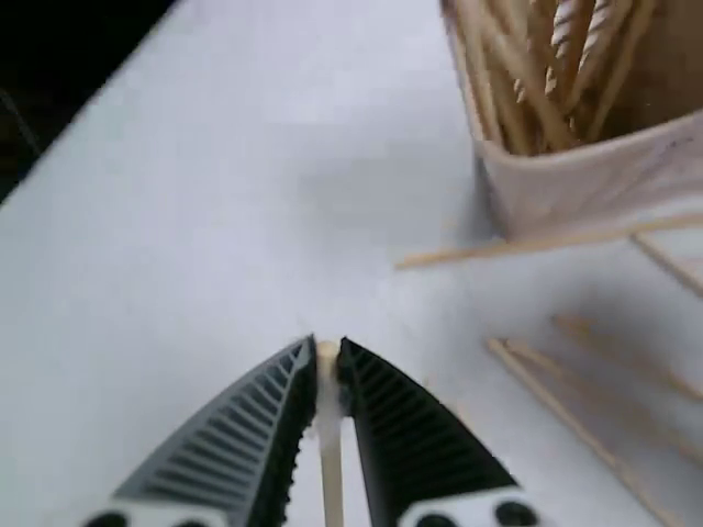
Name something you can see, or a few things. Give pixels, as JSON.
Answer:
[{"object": "chopstick", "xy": [331, 473]}]

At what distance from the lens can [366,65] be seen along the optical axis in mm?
333

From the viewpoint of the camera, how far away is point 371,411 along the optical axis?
0.103 meters

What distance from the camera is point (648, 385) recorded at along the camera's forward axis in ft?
0.871

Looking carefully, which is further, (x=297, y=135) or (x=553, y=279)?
(x=297, y=135)

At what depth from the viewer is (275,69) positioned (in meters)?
0.356

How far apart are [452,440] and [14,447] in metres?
0.448

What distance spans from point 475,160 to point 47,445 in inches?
15.37

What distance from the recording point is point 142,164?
1.276 ft

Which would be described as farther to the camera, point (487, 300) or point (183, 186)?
point (183, 186)

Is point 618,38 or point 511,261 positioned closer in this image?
point 618,38

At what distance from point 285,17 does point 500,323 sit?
10.21 inches

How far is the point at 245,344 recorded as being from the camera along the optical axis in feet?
1.135

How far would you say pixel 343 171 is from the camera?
0.332 meters

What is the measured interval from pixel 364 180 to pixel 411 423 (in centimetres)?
24.5

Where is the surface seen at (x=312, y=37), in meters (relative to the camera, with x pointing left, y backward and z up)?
(0.028, -0.348, 0.158)

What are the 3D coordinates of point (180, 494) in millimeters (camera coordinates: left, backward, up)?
(27, -78, -36)

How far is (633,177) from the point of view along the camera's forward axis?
0.206 m
